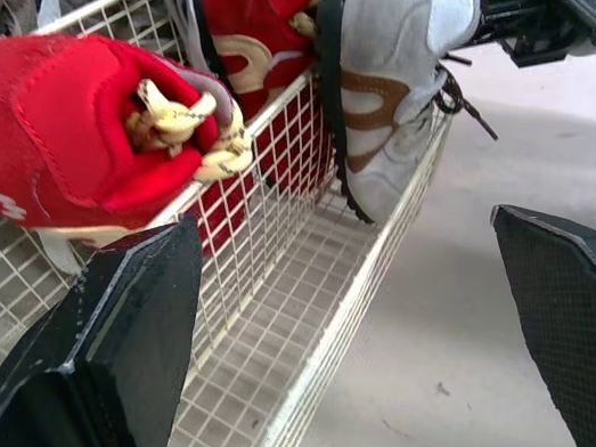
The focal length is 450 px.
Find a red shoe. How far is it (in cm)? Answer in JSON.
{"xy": [34, 111], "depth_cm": 11.8}
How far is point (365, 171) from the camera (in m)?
0.247
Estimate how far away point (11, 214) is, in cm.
14.0
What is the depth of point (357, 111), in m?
0.217
